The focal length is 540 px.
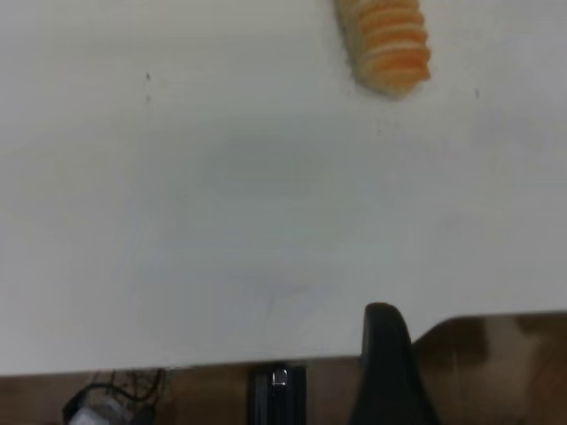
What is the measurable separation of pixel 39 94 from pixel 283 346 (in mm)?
276

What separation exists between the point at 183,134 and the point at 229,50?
3.33 inches

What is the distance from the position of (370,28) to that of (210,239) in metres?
0.20

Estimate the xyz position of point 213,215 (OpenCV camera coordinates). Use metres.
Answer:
(-0.059, -0.003, 0.417)

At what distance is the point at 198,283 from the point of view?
1.320 ft

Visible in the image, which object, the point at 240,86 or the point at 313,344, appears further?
the point at 240,86

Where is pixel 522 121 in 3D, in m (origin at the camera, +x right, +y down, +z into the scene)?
(0.193, -0.081, 0.454)

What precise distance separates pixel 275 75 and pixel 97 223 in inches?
7.31

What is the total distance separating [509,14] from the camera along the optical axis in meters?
0.48

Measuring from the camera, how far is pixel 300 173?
16.94 inches

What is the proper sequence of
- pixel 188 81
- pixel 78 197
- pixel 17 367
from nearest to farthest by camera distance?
1. pixel 17 367
2. pixel 78 197
3. pixel 188 81

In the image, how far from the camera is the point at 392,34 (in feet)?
1.38

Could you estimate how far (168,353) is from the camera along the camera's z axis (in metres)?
0.39

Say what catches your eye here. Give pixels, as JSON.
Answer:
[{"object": "cable", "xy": [99, 386]}]

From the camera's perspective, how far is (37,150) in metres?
0.42

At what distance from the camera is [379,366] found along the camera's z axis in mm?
98

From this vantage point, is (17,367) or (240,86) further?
(240,86)

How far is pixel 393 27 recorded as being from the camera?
0.42m
